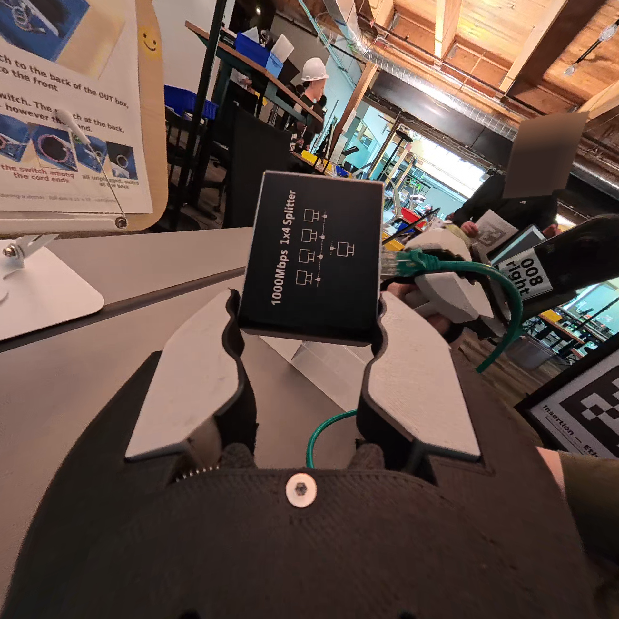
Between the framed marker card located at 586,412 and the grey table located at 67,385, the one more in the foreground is the grey table.
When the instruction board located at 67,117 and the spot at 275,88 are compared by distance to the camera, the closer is the instruction board located at 67,117.
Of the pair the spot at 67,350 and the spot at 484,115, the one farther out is the spot at 484,115.
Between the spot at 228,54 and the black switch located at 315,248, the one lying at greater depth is the spot at 228,54.
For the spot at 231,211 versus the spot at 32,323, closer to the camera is the spot at 32,323.
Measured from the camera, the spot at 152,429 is 6.4 cm away.
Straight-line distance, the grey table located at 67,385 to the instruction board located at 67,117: 24.4 cm.
